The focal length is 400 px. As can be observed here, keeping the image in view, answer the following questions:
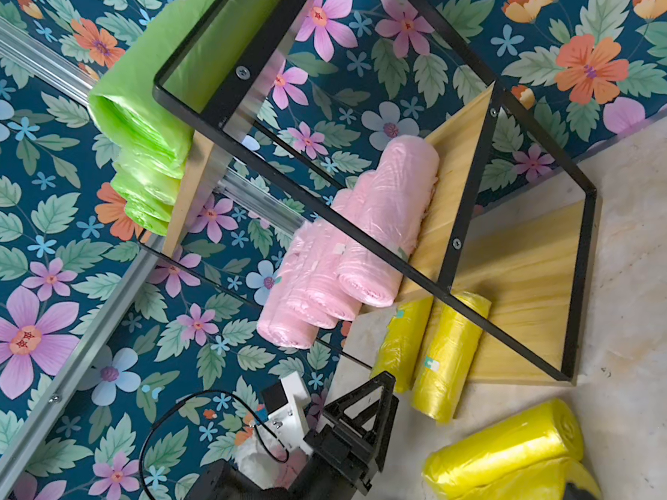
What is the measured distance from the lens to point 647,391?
271 mm

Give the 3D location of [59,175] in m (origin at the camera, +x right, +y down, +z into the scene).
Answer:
(-0.440, -0.110, 0.737)

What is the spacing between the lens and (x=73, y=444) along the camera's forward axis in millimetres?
642

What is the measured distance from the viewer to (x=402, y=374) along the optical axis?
0.507m

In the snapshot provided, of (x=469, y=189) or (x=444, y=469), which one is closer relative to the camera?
(x=469, y=189)

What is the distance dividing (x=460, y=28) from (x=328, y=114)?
9.42 inches

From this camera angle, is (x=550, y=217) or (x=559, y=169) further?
(x=559, y=169)

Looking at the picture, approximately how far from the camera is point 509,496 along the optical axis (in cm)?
27.2

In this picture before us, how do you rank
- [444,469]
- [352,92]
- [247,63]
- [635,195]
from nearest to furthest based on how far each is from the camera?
[247,63] → [444,469] → [635,195] → [352,92]

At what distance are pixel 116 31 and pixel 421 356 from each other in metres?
0.617

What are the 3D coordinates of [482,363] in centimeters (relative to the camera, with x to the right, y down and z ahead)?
(17.0, 11.9, 42.7)

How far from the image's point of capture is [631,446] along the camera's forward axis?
0.262 m

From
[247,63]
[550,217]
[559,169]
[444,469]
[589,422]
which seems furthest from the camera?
[559,169]

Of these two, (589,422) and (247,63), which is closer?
(247,63)

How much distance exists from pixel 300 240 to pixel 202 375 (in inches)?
14.89

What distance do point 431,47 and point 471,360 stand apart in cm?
35.5

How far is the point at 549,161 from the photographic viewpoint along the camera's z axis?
53.0 centimetres

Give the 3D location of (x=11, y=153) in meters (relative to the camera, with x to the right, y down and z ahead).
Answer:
(-0.493, -0.136, 0.715)

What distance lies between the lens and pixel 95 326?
66.0 cm

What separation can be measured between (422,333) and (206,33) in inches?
15.62

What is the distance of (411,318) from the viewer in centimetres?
52.4

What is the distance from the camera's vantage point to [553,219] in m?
0.440

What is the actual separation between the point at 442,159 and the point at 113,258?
599 mm
